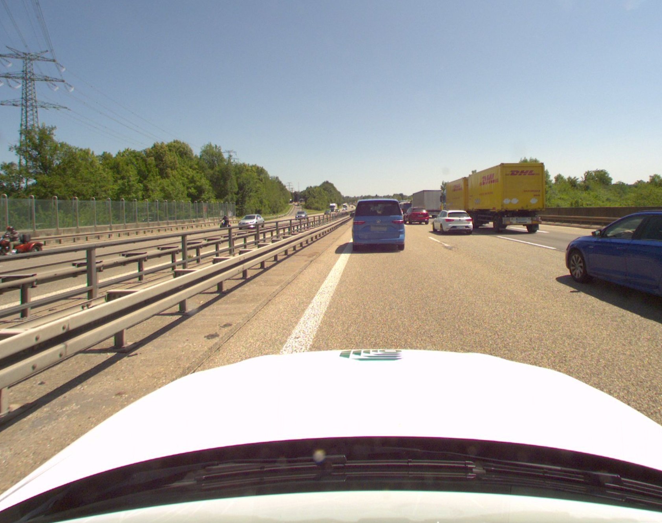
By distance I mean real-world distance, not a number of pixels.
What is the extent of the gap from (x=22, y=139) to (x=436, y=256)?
70596mm

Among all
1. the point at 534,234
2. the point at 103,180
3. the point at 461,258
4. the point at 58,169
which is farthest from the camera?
the point at 103,180

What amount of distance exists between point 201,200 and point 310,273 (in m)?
58.0

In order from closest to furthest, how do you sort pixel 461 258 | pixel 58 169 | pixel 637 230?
pixel 637 230, pixel 461 258, pixel 58 169

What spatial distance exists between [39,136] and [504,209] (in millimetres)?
62818

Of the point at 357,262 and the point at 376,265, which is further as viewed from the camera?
the point at 357,262

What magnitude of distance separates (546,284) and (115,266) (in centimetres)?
855

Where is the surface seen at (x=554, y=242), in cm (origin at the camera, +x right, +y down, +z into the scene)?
(930, -74, 1509)

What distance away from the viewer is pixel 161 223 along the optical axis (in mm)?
45831

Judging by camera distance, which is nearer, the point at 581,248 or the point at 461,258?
the point at 581,248

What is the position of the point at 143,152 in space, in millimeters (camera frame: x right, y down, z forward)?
(-34384, -19979, 71705)

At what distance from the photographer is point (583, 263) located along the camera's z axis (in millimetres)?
7114

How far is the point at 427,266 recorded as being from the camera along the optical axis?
9700mm

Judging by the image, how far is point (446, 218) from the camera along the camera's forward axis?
20766mm

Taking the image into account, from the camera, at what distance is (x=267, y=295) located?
674 cm

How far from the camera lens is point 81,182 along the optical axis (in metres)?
59.7

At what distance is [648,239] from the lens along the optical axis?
17.7ft

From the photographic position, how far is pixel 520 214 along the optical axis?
73.5ft

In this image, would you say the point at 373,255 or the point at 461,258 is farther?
the point at 373,255

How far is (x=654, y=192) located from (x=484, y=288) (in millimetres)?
77089

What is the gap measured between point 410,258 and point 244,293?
19.3 feet

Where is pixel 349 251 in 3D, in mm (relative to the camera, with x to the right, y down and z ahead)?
(690, -391, 13632)

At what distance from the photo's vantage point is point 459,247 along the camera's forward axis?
557 inches
